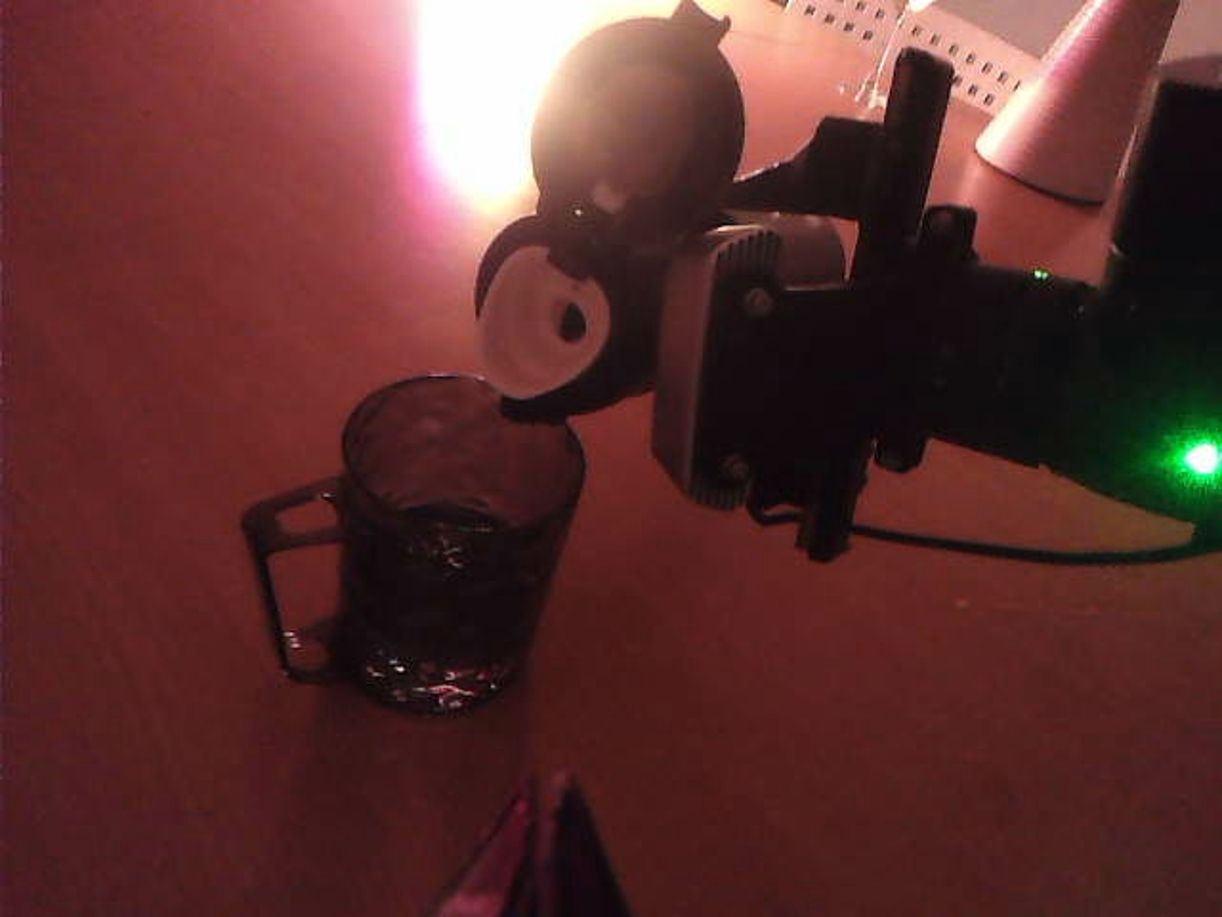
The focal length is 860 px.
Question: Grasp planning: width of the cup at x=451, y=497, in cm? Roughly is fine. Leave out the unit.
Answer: 9

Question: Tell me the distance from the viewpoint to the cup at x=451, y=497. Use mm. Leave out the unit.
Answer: 321

